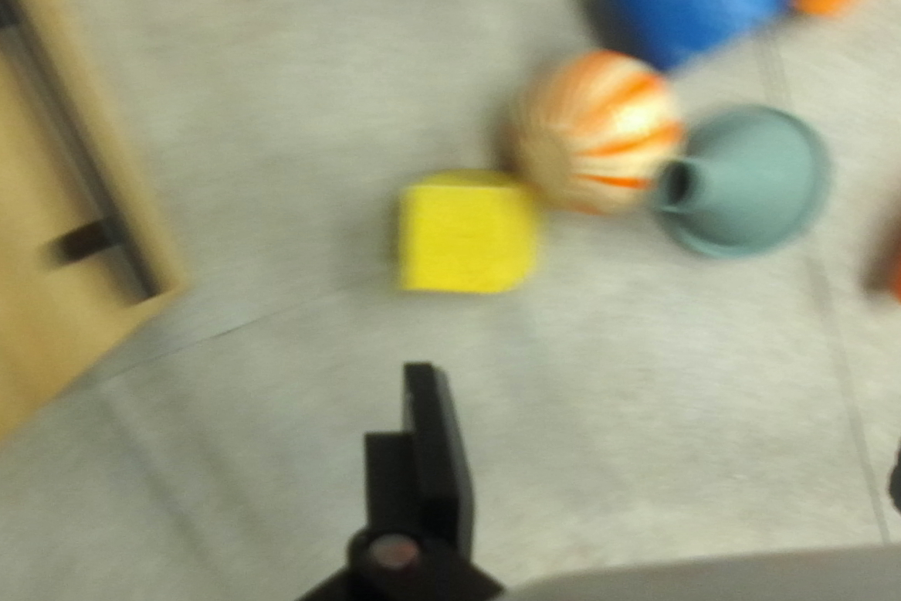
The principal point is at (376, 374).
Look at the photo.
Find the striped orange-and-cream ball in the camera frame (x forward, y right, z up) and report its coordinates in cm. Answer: (26.3, 7.1, 7.8)
